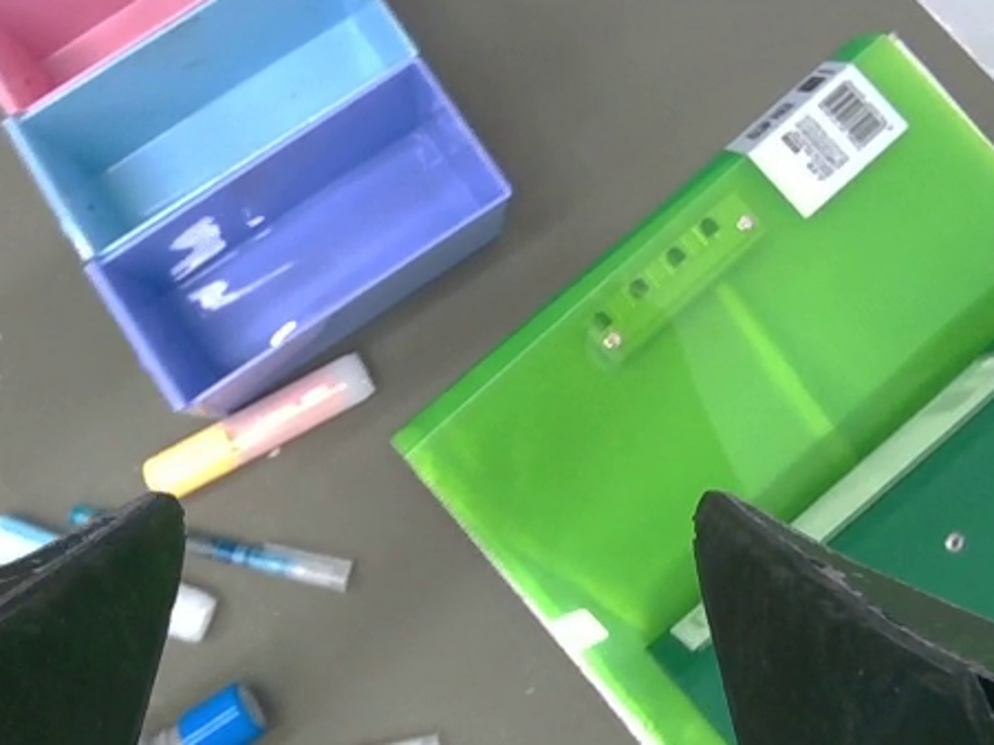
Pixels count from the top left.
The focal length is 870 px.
Measured at the fingertips, my distance to the translucent blue plastic bin seen at (245, 283) is 31.1 cm.
The translucent green plastic folder seen at (847, 254) is located 34.6 cm from the end effector's fingertips.
